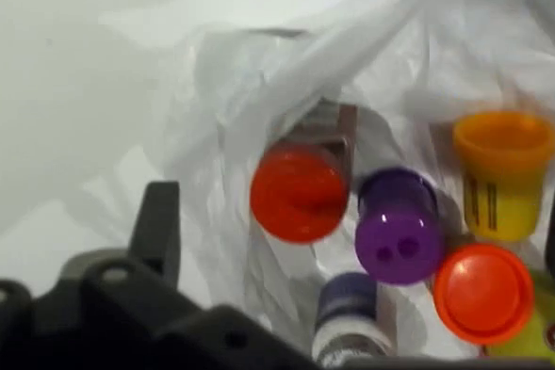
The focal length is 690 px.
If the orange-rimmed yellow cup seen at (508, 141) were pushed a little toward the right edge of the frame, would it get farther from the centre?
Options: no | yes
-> yes
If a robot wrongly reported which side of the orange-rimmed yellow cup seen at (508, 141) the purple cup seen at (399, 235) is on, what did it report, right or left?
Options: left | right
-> right
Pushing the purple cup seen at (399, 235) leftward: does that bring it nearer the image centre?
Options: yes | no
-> yes
